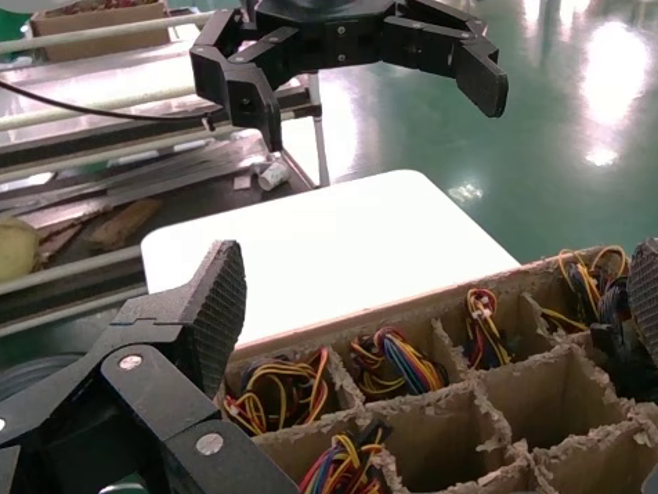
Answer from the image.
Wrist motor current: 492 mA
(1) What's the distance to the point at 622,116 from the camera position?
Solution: Somewhere near 10.4 feet.
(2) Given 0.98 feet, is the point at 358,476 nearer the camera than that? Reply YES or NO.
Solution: NO
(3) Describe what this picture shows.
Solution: Black robot grippers are around a white tabletop and a divided cardboard box holding bundles of coloured wires, with a rack and a shiny green floor behind.
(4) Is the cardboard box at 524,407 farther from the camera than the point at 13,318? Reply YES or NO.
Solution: NO
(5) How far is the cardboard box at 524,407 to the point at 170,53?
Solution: It comes to 5.4 feet.
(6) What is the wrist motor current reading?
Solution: 492 mA
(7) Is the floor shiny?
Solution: Yes, it is shiny.
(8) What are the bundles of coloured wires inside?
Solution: The compartments of a cardboard box.
